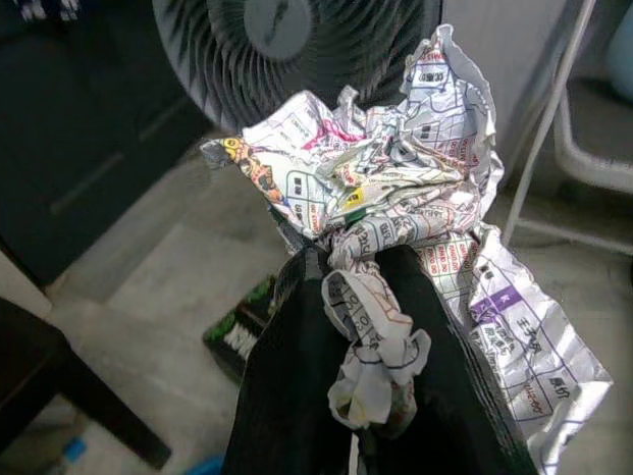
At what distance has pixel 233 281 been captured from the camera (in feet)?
3.190

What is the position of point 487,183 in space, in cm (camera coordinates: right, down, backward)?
(4.4, -1.4, -10.4)

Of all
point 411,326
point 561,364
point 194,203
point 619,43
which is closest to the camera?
point 411,326

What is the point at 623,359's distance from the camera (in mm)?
820

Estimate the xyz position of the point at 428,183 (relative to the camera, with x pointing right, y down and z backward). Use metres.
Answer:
(0.026, -0.013, -0.097)

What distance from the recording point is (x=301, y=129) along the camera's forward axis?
0.118 m

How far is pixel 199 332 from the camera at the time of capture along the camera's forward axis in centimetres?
89.8

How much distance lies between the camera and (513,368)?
8.8 cm

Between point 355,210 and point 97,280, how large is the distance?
1053mm

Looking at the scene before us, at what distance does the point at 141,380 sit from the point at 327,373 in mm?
904

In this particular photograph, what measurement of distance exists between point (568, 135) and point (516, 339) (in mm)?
755

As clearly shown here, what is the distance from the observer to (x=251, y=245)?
104.0 centimetres

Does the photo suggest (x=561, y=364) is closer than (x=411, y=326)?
No

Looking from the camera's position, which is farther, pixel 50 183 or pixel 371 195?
pixel 50 183

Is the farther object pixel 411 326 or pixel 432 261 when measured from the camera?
pixel 432 261

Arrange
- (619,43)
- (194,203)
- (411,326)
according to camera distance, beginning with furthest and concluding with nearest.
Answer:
(194,203) → (619,43) → (411,326)

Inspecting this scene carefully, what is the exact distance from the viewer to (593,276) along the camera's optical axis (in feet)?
3.069

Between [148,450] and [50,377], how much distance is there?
1.058 feet

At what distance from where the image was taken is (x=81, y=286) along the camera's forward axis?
3.205ft

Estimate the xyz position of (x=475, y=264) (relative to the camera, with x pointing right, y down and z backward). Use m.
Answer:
(0.038, 0.006, -0.098)

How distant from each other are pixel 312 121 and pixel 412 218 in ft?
0.176

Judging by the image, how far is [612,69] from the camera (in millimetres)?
759
